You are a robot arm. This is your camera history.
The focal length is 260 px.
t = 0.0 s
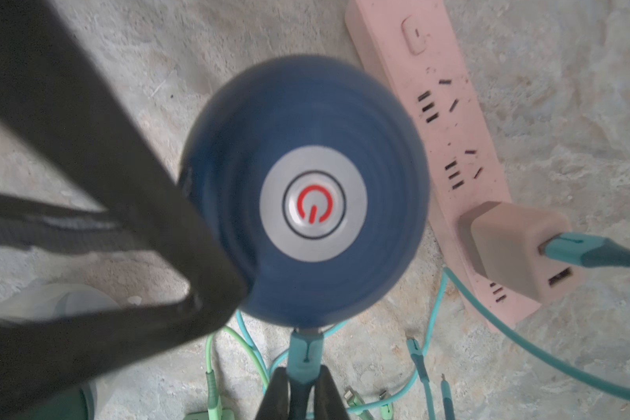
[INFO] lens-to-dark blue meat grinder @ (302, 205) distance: 71 millimetres
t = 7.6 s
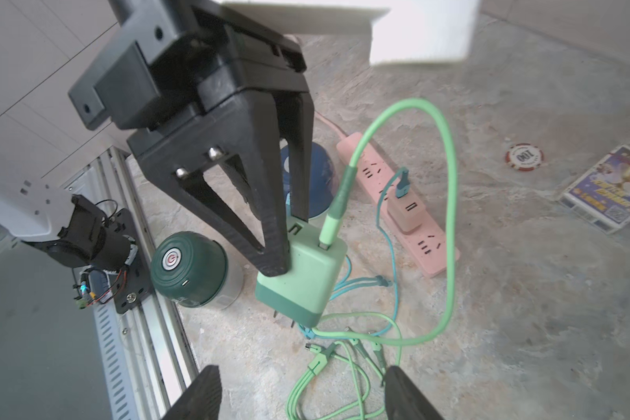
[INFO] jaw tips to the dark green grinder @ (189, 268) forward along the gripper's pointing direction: 197 millimetres
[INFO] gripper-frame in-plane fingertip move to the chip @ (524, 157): 301 millimetres right / 7 millimetres up
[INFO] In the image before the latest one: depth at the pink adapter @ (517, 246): 130 millimetres
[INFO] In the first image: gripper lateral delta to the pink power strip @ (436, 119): 81 millimetres right
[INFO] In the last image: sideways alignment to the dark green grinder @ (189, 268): 133 millimetres left
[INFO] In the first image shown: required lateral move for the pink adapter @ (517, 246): Right
